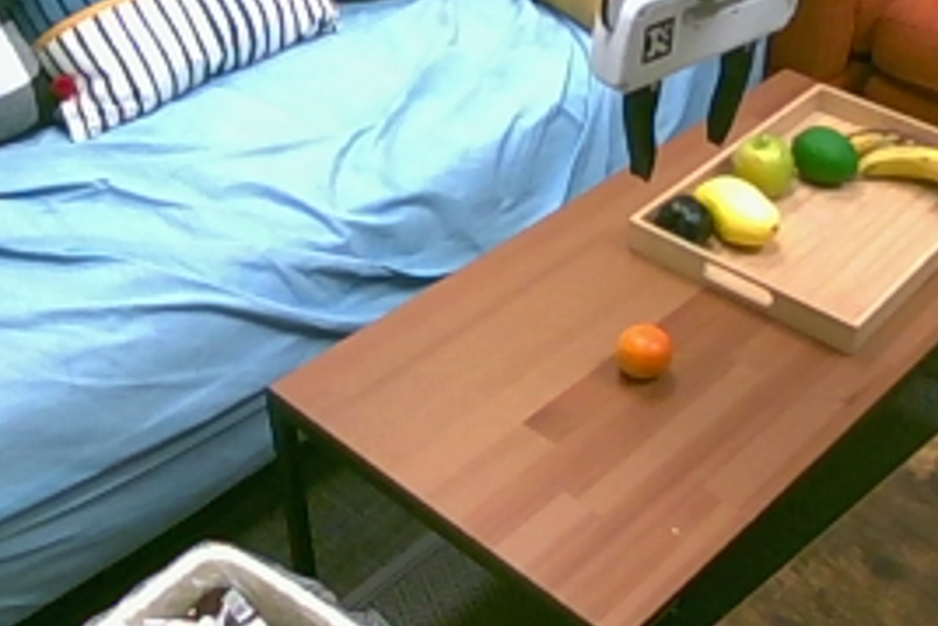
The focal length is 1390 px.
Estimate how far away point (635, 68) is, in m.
1.02
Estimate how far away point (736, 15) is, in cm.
107.3
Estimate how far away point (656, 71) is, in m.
1.04
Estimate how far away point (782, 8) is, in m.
1.11
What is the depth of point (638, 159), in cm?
110.7
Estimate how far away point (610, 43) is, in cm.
100.6
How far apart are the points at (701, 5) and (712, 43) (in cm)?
3.8
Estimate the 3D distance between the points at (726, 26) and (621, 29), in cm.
11.4
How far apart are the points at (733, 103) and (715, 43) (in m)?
0.08
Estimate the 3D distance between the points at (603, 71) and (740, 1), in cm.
13.1
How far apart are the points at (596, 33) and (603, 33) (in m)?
0.008
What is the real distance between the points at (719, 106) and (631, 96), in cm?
10.8
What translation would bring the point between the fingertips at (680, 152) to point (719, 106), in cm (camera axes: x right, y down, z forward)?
3.2, -3.8, 0.5
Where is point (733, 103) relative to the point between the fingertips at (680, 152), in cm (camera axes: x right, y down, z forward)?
4.3, -4.0, -0.2
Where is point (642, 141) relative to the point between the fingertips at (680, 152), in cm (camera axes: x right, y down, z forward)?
-3.5, -0.6, -5.0
